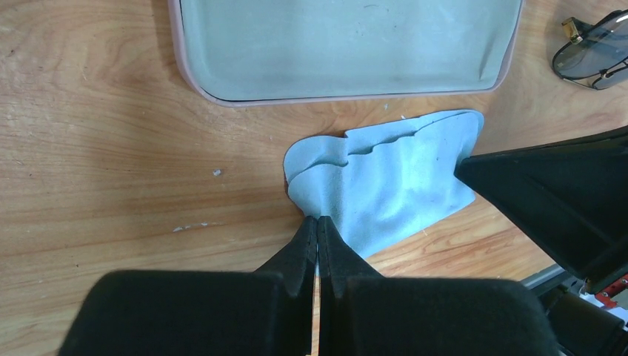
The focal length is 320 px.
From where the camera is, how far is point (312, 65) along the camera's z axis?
123 millimetres

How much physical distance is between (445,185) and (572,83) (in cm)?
14.9

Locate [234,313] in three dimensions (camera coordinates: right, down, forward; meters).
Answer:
(-0.008, 0.013, 0.031)

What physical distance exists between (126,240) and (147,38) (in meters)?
0.068

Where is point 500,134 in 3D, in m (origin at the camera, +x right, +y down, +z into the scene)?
(0.121, -0.031, 0.213)

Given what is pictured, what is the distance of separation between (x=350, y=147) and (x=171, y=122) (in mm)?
77

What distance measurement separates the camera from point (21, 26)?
8.2cm

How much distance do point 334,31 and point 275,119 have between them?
0.134 ft

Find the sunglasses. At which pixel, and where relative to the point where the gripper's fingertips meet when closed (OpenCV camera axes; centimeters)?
[596, 55], offset (19.2, -10.5, 6.9)

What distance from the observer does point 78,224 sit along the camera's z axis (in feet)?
0.337

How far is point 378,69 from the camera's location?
5.49 inches

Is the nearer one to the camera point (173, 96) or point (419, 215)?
point (173, 96)

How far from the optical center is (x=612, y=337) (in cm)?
30.6

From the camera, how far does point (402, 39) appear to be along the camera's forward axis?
5.56 inches

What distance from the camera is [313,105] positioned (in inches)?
5.23

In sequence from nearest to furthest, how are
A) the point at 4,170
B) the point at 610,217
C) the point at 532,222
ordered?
the point at 4,170 < the point at 610,217 < the point at 532,222

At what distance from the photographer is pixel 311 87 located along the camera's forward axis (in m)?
0.126

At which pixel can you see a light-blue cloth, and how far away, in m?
[385, 185], 0.167 m

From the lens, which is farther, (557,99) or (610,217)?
(557,99)
